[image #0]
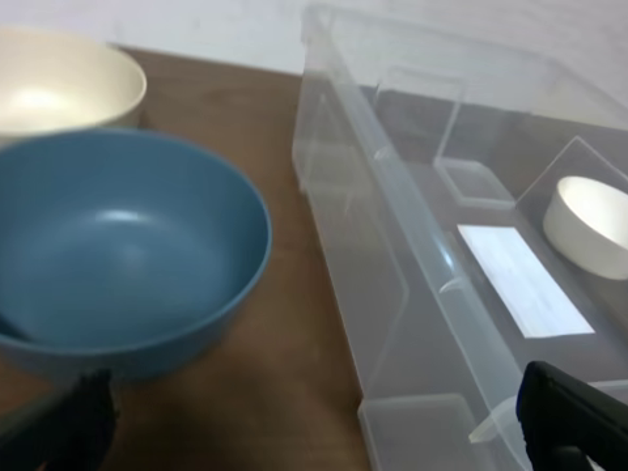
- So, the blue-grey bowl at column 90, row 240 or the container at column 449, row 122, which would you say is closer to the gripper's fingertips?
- the blue-grey bowl
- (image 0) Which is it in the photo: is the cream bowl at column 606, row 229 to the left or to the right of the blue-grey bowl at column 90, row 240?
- right
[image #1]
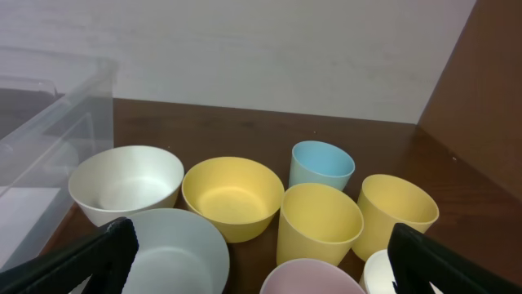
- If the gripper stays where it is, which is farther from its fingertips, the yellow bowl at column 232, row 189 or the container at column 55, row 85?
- the container
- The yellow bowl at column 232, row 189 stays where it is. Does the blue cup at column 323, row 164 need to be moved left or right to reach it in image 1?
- left
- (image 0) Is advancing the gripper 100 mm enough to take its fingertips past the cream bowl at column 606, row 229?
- no
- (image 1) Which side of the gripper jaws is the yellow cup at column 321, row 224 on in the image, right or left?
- right
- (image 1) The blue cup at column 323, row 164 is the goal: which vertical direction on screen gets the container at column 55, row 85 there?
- down
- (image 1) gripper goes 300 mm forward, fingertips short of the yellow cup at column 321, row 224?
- no
